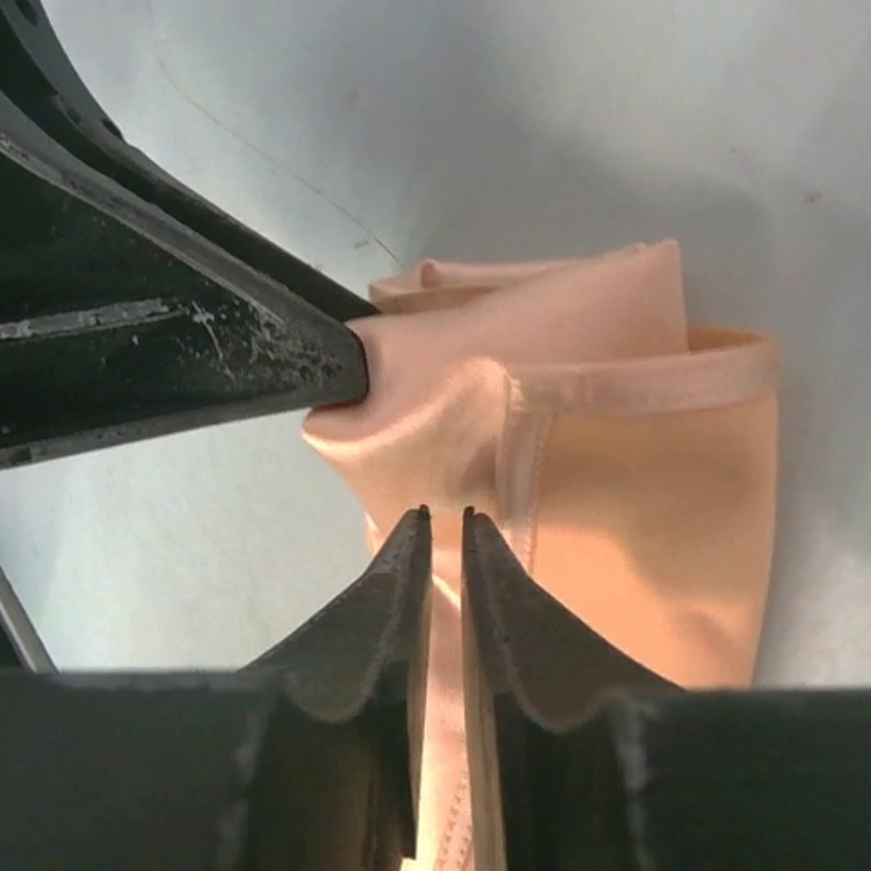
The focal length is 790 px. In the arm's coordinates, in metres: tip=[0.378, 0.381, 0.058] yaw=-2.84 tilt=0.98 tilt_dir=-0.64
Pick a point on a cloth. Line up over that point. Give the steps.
Cloth: at (567, 412)
Spot straight below the gripper: (565, 487)
Error right in the picture: about 0.022 m
Error up in the picture: about 0.023 m
Picture right, in the arm's axes = (cos(yaw), sin(yaw)) = (cos(-2.84), sin(-2.84)) = (-0.955, -0.297)
Picture up, in the arm's axes = (-sin(yaw), cos(yaw)) = (0.297, -0.955)
Move = error right * picture right + error up * picture up = 0.022 * (-0.955, -0.297) + 0.023 * (0.297, -0.955) = (-0.014, -0.028) m
Goal = tip + move = (0.378, 0.381) + (-0.014, -0.028) = (0.364, 0.353) m
Length of the move = sqrt((-0.014)^2 + (-0.028)^2) = 0.031 m
Lined up before moving (within 0.02 m)? 0.031 >= 0.02, so no
